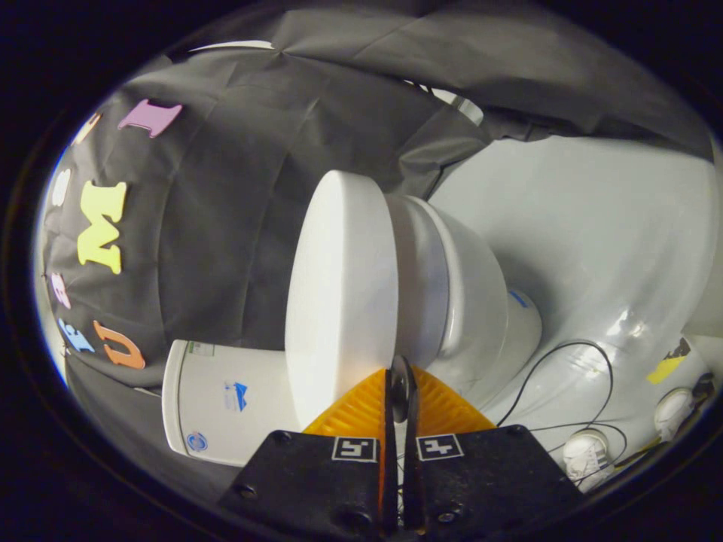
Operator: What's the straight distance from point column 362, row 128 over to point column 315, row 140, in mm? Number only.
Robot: 189
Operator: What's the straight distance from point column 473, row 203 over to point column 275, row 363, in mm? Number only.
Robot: 827
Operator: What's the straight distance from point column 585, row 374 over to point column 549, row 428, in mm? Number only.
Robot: 153
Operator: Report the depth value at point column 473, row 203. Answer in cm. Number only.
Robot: 74.5
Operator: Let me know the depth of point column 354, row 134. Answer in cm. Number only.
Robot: 81.2
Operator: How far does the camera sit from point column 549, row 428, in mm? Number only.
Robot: 265
